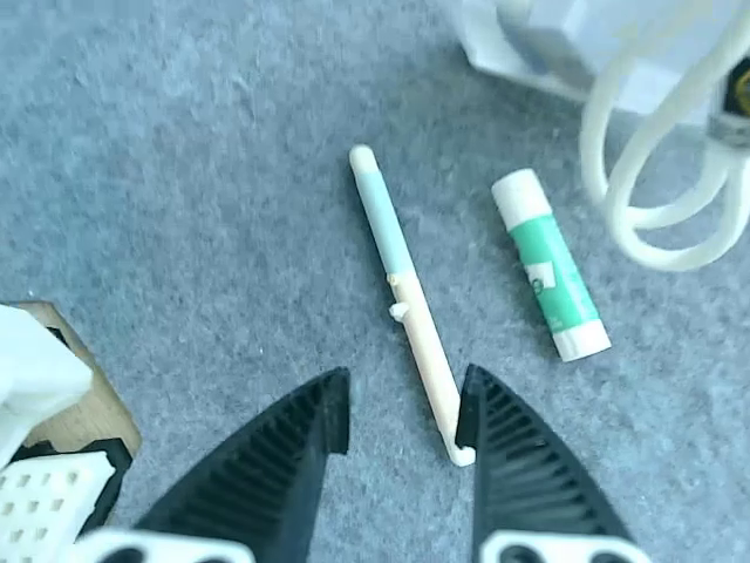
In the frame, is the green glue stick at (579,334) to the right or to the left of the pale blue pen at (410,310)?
right

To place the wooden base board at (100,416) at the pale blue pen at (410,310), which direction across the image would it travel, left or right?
right

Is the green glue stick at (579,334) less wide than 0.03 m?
yes

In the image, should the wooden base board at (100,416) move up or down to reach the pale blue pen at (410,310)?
up

